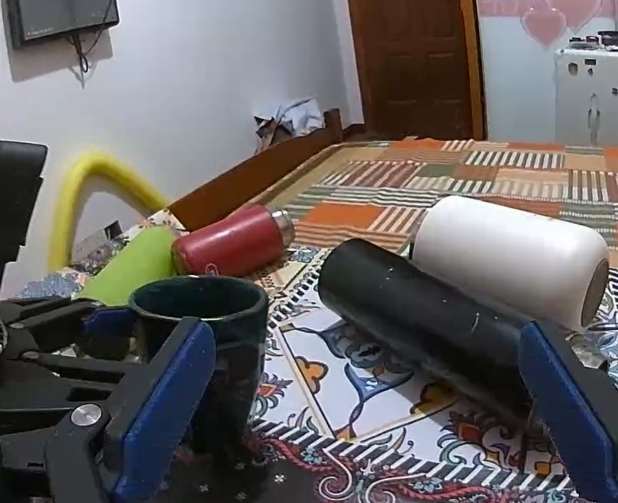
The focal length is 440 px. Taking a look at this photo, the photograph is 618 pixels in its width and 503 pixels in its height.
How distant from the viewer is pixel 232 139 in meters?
2.039

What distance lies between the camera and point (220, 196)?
3.576ft

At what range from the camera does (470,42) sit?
1.863m

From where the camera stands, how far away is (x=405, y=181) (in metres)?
1.138

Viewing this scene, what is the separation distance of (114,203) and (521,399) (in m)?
1.560

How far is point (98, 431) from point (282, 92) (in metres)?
2.454

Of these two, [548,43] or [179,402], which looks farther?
[548,43]

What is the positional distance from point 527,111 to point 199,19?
5.364 feet

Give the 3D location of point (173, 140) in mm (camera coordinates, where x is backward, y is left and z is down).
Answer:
(-1715, 565, -441)

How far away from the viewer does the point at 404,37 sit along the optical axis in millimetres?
2619

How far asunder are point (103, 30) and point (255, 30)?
0.952 metres

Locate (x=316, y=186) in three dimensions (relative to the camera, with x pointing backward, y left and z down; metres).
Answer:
(-1.226, -0.020, -0.181)

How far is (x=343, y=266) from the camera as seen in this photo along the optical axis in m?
0.318

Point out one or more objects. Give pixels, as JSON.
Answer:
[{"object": "mug", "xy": [213, 352]}]

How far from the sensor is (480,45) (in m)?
1.885

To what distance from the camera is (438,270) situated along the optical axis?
12.08 inches

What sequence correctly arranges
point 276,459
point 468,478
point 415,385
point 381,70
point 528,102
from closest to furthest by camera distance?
point 468,478
point 276,459
point 415,385
point 528,102
point 381,70

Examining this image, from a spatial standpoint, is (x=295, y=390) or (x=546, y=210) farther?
(x=546, y=210)
